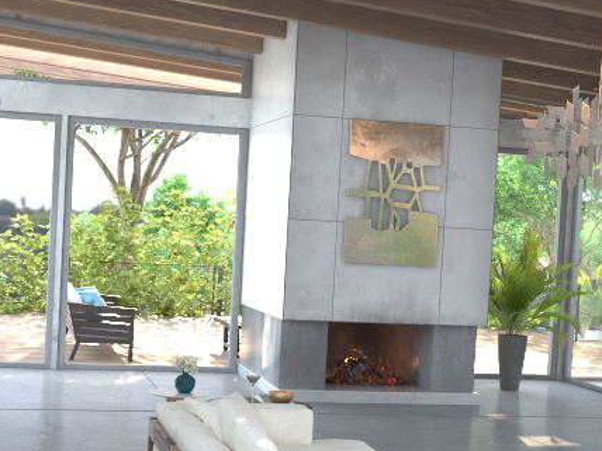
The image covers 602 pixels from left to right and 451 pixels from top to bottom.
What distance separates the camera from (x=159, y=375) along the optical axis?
1306 cm

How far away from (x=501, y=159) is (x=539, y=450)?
5.37 metres

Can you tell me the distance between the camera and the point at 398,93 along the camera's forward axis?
11.8 metres

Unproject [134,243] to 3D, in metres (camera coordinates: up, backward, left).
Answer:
(-0.20, -13.42, 1.79)

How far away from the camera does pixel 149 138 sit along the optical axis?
13.4 m

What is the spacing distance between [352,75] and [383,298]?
212cm

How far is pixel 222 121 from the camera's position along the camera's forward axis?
13.6m

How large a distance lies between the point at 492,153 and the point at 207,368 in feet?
13.0

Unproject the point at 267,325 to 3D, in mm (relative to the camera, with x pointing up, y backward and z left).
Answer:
(-990, -12323, 327)

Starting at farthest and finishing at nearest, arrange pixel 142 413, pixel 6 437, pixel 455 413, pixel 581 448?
pixel 455 413, pixel 142 413, pixel 581 448, pixel 6 437

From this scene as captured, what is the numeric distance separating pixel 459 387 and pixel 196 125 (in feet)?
13.2

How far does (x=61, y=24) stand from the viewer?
13.2m

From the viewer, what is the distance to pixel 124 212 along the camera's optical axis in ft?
43.9

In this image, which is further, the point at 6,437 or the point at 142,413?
the point at 142,413

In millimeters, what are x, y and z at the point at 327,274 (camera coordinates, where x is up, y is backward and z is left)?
(-464, -11699, -245)

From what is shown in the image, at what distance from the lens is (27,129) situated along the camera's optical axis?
43.1 ft

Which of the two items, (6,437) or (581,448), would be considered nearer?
(6,437)

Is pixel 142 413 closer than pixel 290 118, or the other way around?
pixel 142 413

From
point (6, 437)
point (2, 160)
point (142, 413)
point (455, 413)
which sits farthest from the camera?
point (2, 160)

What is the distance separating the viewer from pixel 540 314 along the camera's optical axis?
44.3ft

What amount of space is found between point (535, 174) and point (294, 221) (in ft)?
13.2

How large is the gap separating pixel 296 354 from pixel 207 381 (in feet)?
4.69

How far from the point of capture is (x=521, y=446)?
9.81m
